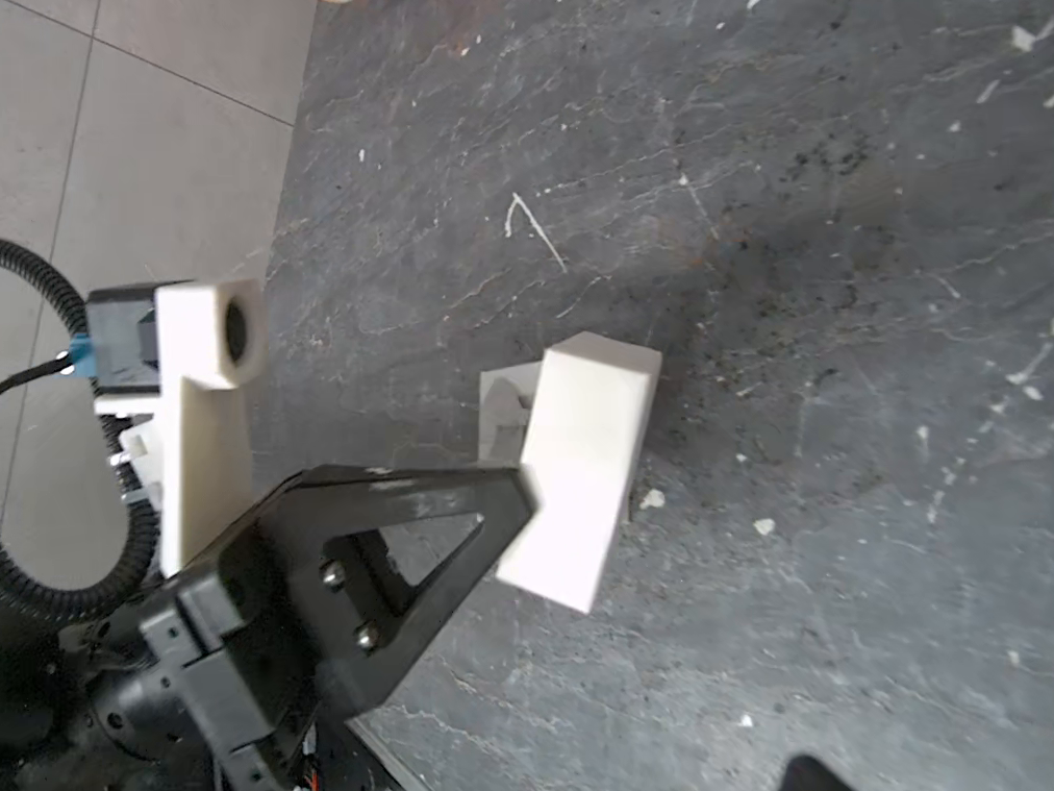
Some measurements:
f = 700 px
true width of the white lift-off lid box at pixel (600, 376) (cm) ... 3.3
